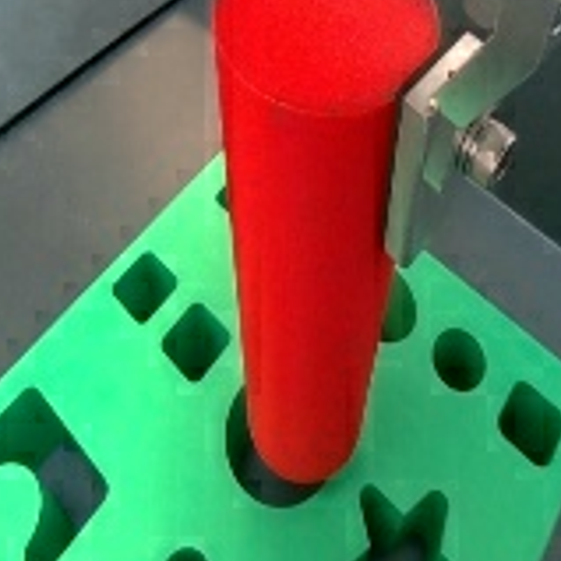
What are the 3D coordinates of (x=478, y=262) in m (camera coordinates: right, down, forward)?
(0.130, -0.009, 0.354)

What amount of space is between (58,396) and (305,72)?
205 mm

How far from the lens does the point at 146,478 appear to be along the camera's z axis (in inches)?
9.84

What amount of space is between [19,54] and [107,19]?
0.071 m

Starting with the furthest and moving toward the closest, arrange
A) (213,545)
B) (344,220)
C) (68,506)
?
(68,506) → (213,545) → (344,220)

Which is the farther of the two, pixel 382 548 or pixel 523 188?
pixel 523 188

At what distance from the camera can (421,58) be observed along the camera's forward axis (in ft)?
0.370

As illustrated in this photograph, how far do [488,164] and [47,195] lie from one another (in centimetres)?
34.9

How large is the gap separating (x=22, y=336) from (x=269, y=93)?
284 millimetres

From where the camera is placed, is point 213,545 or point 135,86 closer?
point 213,545

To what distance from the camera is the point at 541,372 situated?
0.872 feet

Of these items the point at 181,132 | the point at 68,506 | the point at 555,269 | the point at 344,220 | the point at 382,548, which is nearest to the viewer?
the point at 344,220

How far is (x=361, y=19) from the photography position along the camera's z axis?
4.65 inches

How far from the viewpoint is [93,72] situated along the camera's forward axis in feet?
1.459

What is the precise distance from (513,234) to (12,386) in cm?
30.7

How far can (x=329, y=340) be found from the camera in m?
0.160

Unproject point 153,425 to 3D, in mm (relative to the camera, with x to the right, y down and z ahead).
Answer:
(-59, 50, 261)

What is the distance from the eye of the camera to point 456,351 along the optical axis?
287 millimetres

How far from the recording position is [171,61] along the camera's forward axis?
17.65 inches

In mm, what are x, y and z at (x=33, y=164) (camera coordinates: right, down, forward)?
(-178, -63, 402)

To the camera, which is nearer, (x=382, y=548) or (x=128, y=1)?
(x=382, y=548)

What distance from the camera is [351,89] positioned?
4.30 inches

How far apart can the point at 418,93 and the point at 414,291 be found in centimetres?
19.0
